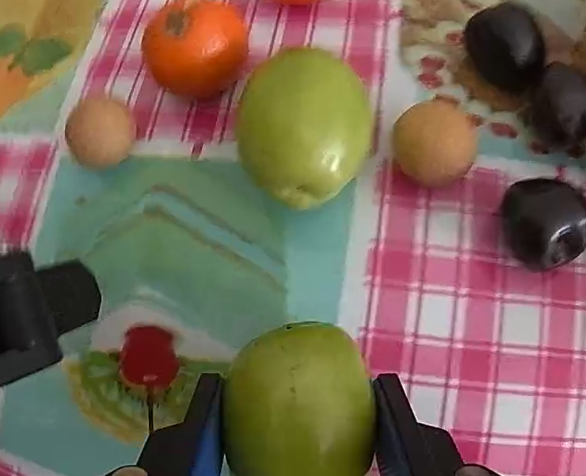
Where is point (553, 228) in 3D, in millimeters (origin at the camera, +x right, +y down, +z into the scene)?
(70, -3, 117)

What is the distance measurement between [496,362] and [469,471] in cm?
5.9

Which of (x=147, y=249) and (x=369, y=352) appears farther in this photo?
(x=147, y=249)

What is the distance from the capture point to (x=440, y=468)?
7.9cm

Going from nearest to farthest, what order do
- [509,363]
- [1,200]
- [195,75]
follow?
[509,363], [195,75], [1,200]

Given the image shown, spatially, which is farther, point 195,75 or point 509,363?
point 195,75

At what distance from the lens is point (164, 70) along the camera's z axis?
15.2cm

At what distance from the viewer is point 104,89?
0.597ft

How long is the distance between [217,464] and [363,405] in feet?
0.115

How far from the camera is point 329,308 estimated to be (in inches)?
5.55

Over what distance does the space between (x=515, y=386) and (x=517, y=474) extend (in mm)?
26

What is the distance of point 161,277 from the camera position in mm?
152

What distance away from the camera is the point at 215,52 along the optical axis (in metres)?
0.149

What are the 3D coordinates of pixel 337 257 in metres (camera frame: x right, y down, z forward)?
(0.013, 0.006, 0.146)

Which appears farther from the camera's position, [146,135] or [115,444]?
[146,135]

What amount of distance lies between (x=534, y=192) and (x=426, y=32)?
0.260 feet

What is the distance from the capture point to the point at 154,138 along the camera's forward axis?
0.169 meters

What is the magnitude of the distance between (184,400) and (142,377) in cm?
1.6

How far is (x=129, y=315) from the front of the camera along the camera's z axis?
15.0 centimetres

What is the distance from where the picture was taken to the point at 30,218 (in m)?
0.169

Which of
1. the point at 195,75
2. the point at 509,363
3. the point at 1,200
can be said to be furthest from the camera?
the point at 1,200

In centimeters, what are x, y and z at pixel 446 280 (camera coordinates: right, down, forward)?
(4.5, 1.2, 13.8)
